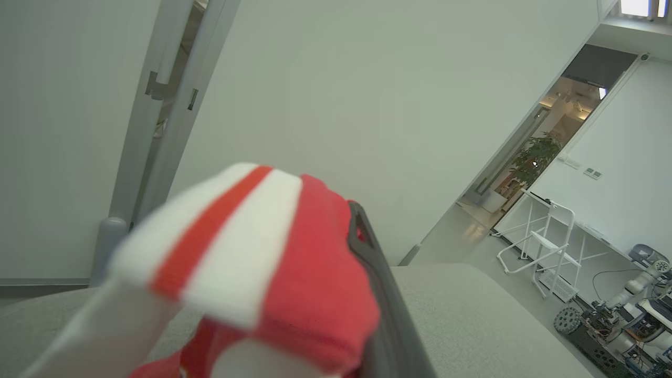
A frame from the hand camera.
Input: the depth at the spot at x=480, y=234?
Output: From where the picture was taken, the spot at x=480, y=234 is about 281.8 cm away.
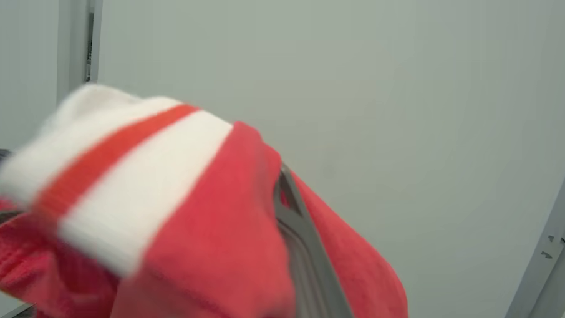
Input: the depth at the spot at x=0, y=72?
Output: From where the picture was taken, the spot at x=0, y=72 is about 49.9 cm away.
